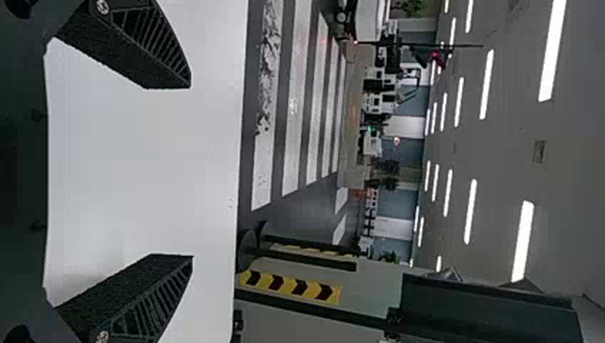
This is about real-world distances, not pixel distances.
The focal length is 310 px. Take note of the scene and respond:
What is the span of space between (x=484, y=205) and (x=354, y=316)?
183.33 inches

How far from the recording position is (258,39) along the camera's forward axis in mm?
2338

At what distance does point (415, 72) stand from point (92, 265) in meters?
12.61

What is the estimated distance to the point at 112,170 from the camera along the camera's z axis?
0.34 m

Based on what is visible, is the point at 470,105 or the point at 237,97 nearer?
the point at 237,97

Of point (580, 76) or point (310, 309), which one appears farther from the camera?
point (580, 76)

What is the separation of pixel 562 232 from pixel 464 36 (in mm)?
6900

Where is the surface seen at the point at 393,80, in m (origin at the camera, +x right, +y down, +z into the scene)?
(2.632, -2.747, 9.507)

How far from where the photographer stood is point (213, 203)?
552 millimetres

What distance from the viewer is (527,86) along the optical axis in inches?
156.75

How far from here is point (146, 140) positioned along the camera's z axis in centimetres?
38.7

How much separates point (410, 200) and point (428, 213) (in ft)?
11.30

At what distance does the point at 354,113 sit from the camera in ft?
23.84

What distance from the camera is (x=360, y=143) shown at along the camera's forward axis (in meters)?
9.28

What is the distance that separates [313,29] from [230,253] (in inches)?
141.65

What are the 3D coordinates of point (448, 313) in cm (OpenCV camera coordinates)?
(63.8, 64.8, 138.9)

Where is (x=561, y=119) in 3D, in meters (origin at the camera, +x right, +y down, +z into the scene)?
(2.563, -0.513, 3.098)

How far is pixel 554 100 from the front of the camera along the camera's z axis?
3260 millimetres

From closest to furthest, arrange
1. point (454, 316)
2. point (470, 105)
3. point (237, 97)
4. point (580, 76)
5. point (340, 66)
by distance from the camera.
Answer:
point (237, 97)
point (454, 316)
point (580, 76)
point (340, 66)
point (470, 105)

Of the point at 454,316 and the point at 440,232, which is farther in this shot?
the point at 440,232

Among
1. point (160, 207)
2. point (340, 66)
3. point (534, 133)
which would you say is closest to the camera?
point (160, 207)

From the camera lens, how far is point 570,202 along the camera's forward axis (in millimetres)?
2804

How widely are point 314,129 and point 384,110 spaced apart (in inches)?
230.99
